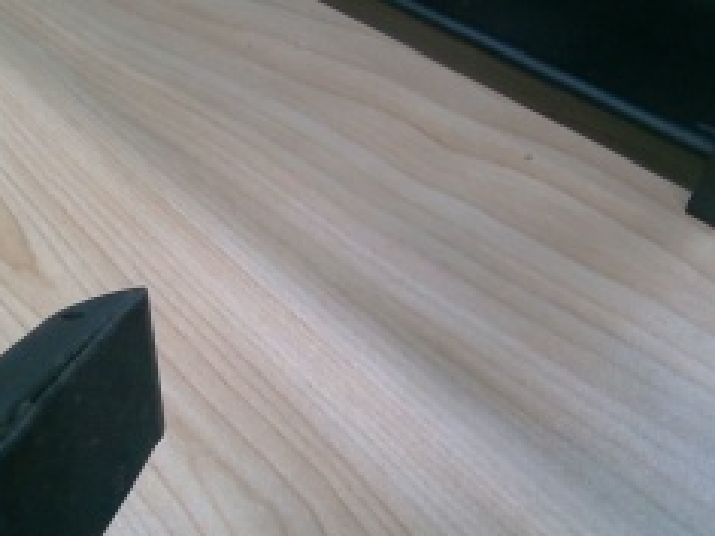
the camera and the point at x=440, y=295 more than 10 inches apart? Write 1 for yes and 0 for no.
Answer: 0
What's the range from the camera to the point at x=59, y=113?
Answer: 8.6 inches
Find the depth of the point at x=589, y=295.
Answer: 6.4 inches
Which has more distance from the camera: the point at x=62, y=249 or the point at x=428, y=501?
Answer: the point at x=62, y=249
